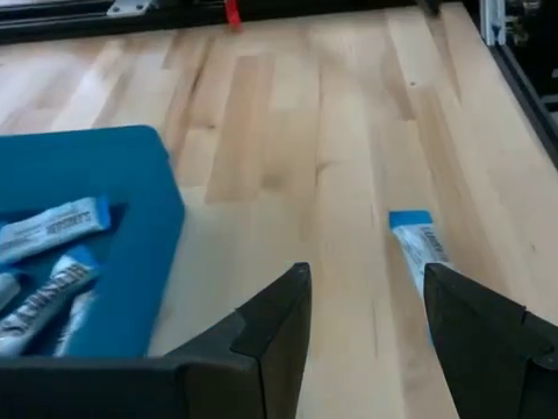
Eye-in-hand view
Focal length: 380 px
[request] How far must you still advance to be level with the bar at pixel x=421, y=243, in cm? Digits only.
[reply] 11.9
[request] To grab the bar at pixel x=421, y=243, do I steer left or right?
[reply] right
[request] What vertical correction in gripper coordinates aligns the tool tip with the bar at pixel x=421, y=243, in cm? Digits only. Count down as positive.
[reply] 4.4
